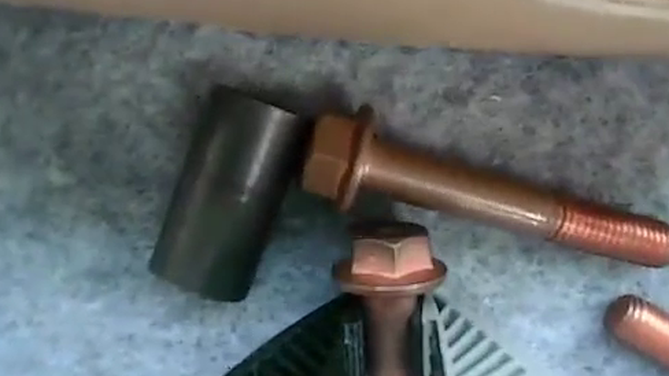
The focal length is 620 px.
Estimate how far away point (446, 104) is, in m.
0.109
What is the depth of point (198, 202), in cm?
10.0
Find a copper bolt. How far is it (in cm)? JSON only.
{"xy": [391, 264], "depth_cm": 10.0}
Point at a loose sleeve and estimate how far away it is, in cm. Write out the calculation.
Position in the image: (229, 195)
Edge pixels: (189, 291), (264, 101)
Apparent span = sqrt((264 - 189)**2 + (291 - 101)**2) = 204 px
Physical span ~ 3.3 cm
Depth = focal length * physical span / apparent span = 620 * 3.3 / 204 = 10.0 cm
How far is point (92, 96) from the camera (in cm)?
10.3
